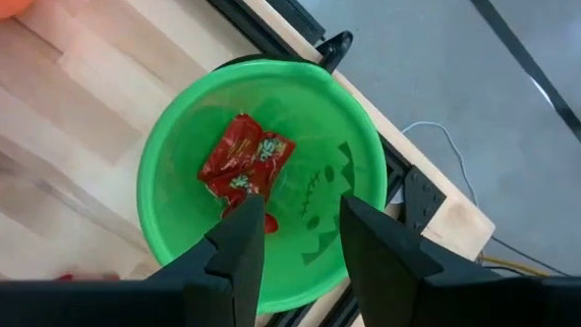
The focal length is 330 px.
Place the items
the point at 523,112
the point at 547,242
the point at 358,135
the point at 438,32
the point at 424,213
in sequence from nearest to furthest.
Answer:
1. the point at 358,135
2. the point at 424,213
3. the point at 438,32
4. the point at 523,112
5. the point at 547,242

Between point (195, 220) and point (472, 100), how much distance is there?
4.897 feet

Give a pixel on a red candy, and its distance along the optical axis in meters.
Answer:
(245,164), 0.324 meters

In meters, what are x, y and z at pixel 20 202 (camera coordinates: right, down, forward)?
(-0.245, 0.035, 0.290)

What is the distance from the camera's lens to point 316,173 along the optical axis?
315 millimetres

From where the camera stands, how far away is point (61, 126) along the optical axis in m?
0.29

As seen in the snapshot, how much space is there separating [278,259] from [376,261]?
8.17 inches

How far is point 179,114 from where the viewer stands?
0.645 ft

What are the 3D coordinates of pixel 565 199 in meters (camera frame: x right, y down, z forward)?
(1.356, 0.176, 1.670)

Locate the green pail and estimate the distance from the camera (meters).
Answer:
(301, 128), 0.305 meters

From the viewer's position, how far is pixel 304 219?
307 mm

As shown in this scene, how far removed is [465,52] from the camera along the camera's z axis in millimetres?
1425

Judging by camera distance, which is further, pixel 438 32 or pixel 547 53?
pixel 547 53

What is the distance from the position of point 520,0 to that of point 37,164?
6.193 feet

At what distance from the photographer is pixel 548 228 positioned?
5.429 ft

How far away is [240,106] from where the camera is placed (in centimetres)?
30.4

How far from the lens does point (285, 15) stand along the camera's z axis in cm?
70.1

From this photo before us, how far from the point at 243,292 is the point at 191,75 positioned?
0.952ft

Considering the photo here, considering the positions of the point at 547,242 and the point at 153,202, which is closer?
the point at 153,202
